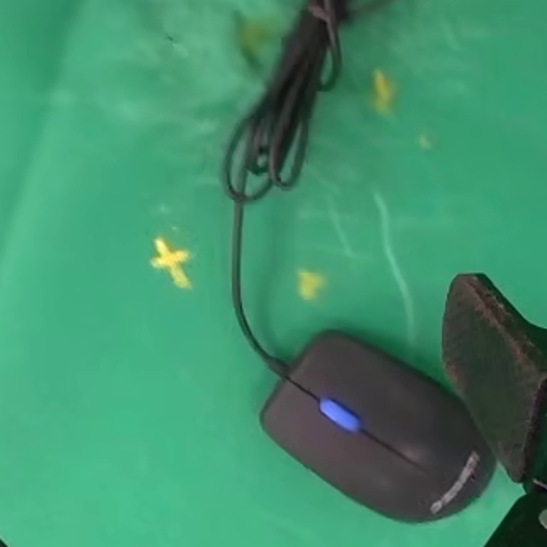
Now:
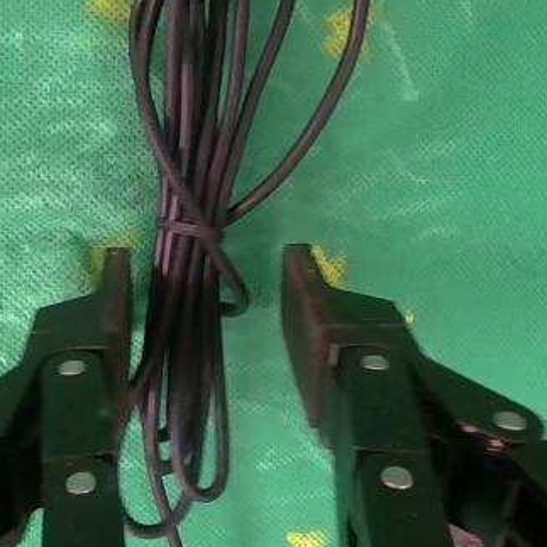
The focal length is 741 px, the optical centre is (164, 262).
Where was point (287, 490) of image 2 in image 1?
[309, 237]
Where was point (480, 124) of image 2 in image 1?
[506, 22]
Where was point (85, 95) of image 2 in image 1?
out of view
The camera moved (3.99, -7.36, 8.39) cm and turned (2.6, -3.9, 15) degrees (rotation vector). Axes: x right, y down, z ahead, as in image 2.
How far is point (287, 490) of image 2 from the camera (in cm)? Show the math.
Match in image 1: (309, 237)
Lens distortion: small
With the camera's turn undone = (309, 237) rotated by (-2.6, 3.9, -15) degrees = (354, 226)
Shift in y = 226 - 490 = -264 px
Pixels from centre = 226 - 262 = -36 px
Depth = (focal length * move down - pixels from centre * move ahead) / shift = (741 * (-7.36) - (-36) * 8.39) / (-264) = (-5453.76 - (-302.04)) / (-264) = -5151.72 / (-264) = 19.5 cm
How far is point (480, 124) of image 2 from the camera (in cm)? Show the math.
Match in image 1: (506, 22)
Lens distortion: small
With the camera's turn undone = (506, 22) rotated by (-2.6, 3.9, -15) degrees = (491, -36)
Shift in y = -36 - 124 = -160 px
Pixels from centre = -36 - 262 = -298 px
Depth = (focal length * move down - pixels from centre * move ahead) / shift = (741 * (-7.36) - (-298) * 8.39) / (-160) = (-5453.76 - (-2500.22)) / (-160) = -2953.54 / (-160) = 18.5 cm
